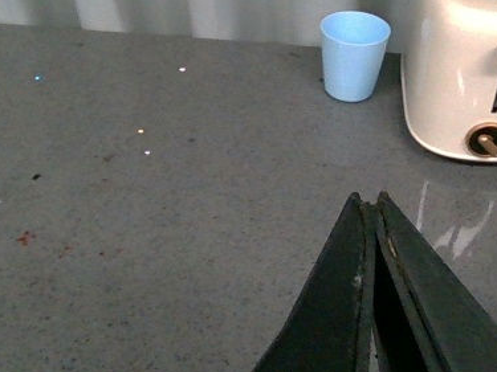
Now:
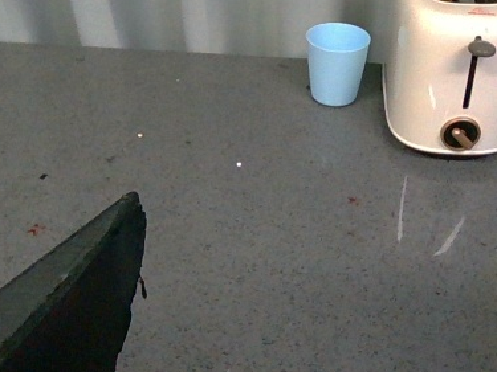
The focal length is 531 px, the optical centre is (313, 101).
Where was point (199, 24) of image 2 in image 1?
[206, 9]
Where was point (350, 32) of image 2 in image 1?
[369, 24]
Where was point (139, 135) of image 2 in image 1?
[140, 131]
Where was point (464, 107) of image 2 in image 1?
[493, 112]
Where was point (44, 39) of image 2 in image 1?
[42, 21]
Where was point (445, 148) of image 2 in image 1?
[470, 155]
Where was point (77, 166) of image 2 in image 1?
[73, 165]
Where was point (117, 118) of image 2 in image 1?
[117, 111]
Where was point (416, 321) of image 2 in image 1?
hidden
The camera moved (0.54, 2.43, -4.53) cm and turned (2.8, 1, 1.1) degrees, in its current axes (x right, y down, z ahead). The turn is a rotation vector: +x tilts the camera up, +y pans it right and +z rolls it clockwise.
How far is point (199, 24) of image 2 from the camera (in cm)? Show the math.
In image 1: (206, 9)
Lens distortion: small
Corrected for the turn = (206, 9) rotated by (-2.8, -1, -1.1) degrees = (196, 37)
Disparity in y = 37 - 24 = 13 px
Pixels from centre = 37 - 101 = -64 px
Depth = (focal length · move down - pixels from centre · move ahead) / disparity = (531 · 2.43 - (-64) · (-4.53)) / 13 = (1290.33 - 289.92) / 13 = 1000.41 / 13 = 77.0 cm
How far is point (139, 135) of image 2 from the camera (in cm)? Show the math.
In image 1: (140, 131)
Lens distortion: small
Corrected for the turn = (140, 131) rotated by (-2.8, -1, -1.1) degrees = (130, 161)
Disparity in y = 161 - 135 = 26 px
Pixels from centre = 161 - 101 = 60 px
Depth = (focal length · move down - pixels from centre · move ahead) / disparity = (531 · 2.43 - 60 · (-4.53)) / 26 = (1290.33 - (-271.8)) / 26 = 1562.13 / 26 = 60.1 cm
